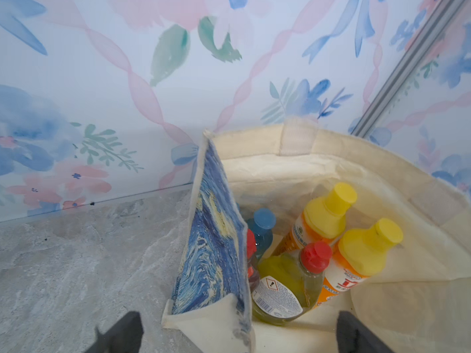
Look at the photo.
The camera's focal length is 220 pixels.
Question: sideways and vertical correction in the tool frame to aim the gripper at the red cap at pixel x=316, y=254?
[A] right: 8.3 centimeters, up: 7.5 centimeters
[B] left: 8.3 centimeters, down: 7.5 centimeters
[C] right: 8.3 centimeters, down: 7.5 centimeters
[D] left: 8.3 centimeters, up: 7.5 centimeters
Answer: C

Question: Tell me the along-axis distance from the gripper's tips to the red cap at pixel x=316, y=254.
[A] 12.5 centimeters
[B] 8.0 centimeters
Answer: A

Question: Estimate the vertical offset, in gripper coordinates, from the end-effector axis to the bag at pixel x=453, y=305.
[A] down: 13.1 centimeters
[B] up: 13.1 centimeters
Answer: A

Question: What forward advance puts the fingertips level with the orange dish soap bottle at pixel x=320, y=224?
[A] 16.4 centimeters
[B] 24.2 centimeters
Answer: A

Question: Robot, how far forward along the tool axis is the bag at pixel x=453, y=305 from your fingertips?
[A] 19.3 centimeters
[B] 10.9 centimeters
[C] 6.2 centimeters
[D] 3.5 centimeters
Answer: B

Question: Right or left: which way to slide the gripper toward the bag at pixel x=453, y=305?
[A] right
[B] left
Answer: A

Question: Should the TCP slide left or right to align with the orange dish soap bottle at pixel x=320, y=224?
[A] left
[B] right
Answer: B

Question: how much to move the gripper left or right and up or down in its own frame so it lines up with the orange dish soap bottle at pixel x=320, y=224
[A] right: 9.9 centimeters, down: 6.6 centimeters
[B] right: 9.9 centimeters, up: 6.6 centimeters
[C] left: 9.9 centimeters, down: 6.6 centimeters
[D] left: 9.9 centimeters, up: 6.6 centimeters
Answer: A

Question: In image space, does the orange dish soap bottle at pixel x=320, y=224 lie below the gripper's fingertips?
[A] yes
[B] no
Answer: B

